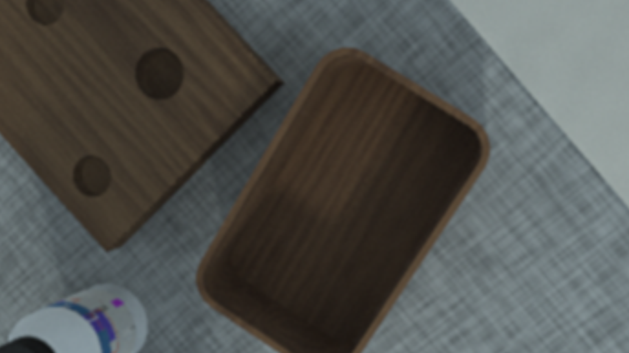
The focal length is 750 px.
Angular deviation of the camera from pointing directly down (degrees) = 11 degrees
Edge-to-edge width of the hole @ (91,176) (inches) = 0.8 in
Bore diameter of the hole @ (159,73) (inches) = 1.0 in
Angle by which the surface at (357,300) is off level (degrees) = 0 degrees
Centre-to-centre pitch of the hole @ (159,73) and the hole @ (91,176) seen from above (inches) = 2.5 in
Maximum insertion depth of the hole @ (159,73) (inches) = 0.7 in
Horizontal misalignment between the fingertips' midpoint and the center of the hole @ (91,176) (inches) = 6.8 in
